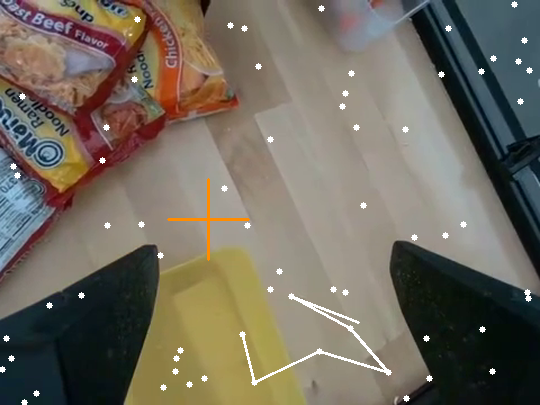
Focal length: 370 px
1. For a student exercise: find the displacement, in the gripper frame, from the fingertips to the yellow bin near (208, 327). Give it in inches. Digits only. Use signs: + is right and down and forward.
(-1, 6, 6)
